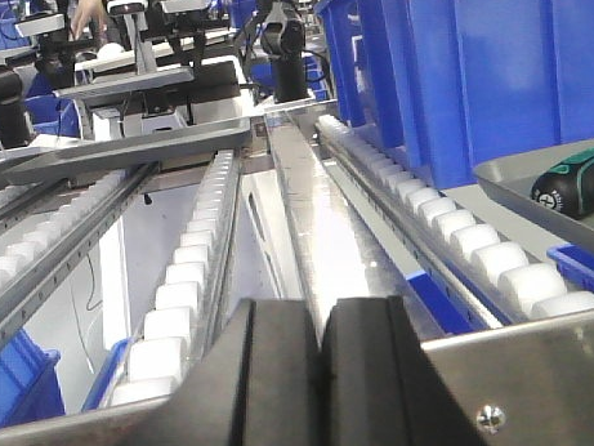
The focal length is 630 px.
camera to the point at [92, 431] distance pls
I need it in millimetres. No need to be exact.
177 millimetres
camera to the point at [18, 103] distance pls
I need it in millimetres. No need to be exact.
1313 millimetres
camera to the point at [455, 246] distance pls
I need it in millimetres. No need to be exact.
357 millimetres
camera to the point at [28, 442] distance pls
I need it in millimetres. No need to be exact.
176 millimetres
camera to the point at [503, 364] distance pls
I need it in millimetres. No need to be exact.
187 millimetres
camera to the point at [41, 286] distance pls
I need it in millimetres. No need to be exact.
509 millimetres
